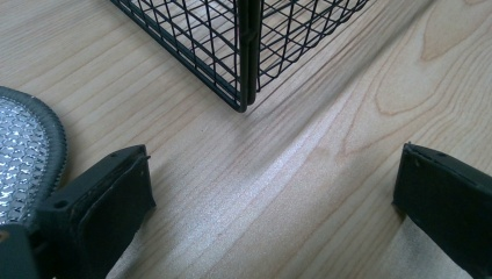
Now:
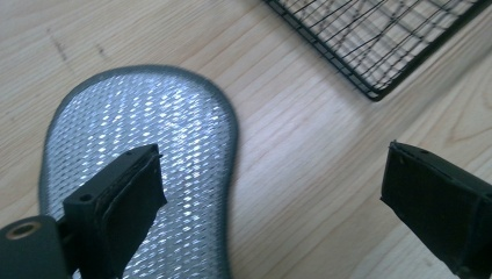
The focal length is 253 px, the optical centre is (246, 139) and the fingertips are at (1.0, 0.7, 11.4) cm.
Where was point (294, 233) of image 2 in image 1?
out of view
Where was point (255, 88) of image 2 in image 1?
[109, 109]
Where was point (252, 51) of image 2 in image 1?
[112, 68]
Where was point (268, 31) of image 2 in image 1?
[135, 47]
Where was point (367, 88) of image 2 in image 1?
[231, 97]
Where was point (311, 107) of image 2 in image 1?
[174, 126]
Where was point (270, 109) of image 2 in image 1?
[124, 132]
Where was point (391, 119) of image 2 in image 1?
[272, 132]
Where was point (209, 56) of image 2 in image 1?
[59, 75]
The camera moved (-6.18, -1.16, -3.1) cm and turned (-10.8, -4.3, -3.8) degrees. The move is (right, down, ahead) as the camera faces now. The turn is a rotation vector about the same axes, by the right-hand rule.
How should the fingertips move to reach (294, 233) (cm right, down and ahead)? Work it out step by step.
Same point in image 1: out of view, so can't triangulate
Depth by eye ≈ 13.3 cm
Right of the camera = (x - centre x) · depth / focal length = (294 - 246) · 13.3 / 253 = 2.5 cm
Down from the camera = (y - centre y) · depth / focal length = (233 - 139) · 13.3 / 253 = 4.9 cm
From the fingertips = (right, down, depth) - fingertips = (2.5, 4.9, 13.3) - (1.0, 0.7, 11.4) = (1.5, 4.2, 1.9) cm
Between the fingers? no
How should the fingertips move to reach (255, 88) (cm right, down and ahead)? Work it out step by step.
Same point in image 1: (109, 109)
Lens distortion: small
With the camera's turn undone = (109, 109) rotated by (10.8, 4.3, 3.8) degrees = (131, 52)
Disparity in x = 131 - 255 = -124 px
Pixels from centre = 131 - 246 = -115 px
Depth = (focal length · move right - pixels from centre · move ahead) / disparity = (253 · (-6.18) - (-115) · (-3.1)) / (-124) = (-1563.54 - 356.5) / (-124) = -1920.04 / (-124) = 15.5 cm
Right of the camera = (x - centre x) · depth / focal length = (255 - 246) · 15.5 / 253 = 0.6 cm
Down from the camera = (y - centre y) · depth / focal length = (88 - 139) · 15.5 / 253 = -3.1 cm
From the fingertips = (right, down, depth) - fingertips = (0.6, -3.1, 15.5) - (1.0, 0.7, 11.4) = (-0.4, -3.8, 4.1) cm
Between the fingers? no
